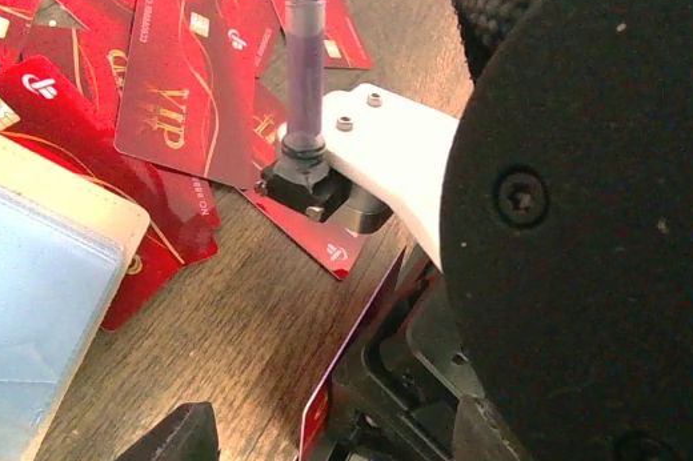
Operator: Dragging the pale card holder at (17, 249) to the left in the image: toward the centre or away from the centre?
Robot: away from the centre
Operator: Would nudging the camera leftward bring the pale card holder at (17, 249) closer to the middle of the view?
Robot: yes
